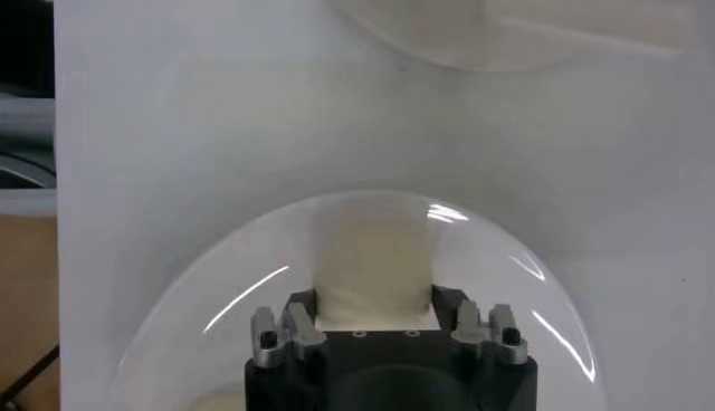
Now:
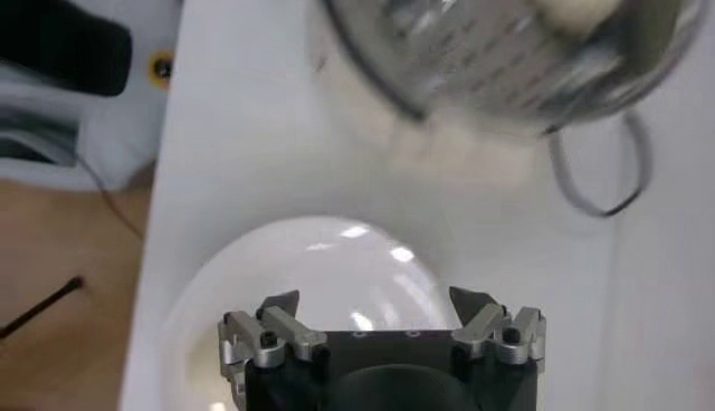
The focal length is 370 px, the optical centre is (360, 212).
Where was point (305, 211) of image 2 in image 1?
[317, 189]
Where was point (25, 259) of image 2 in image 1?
[41, 297]
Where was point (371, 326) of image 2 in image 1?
hidden
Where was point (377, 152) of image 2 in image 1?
[422, 71]
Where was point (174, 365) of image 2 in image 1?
out of view
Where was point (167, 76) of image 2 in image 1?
hidden
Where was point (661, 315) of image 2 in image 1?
out of view
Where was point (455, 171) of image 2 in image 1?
[558, 83]
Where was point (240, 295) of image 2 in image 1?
[230, 346]
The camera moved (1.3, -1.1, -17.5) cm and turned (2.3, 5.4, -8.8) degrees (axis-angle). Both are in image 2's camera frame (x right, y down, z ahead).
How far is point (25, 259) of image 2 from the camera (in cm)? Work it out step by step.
In image 1: (41, 297)
Lens distortion: small
Without the rotation = (41, 297) rotated by (-2.3, -5.4, 8.8) degrees = (-40, 264)
Shift in x = -40 - 25 = -65 px
Pixels from centre = -40 - 360 = -400 px
Depth = (focal length * move right - pixels from centre * move ahead) / shift = (370 * 1.3 - (-400) * (-17.5)) / (-65) = (481 - 7000) / (-65) = -6519 / (-65) = 100.3 cm
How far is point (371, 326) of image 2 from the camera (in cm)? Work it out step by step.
In image 1: hidden, so can't triangulate
Depth ≈ 42.6 cm
